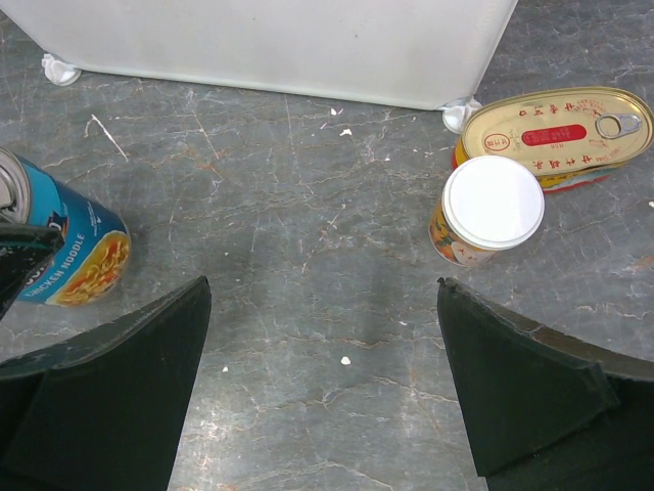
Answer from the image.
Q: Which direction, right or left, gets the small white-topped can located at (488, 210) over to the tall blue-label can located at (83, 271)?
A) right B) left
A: B) left
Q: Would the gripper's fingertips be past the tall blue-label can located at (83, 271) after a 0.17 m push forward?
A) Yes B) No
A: A) Yes
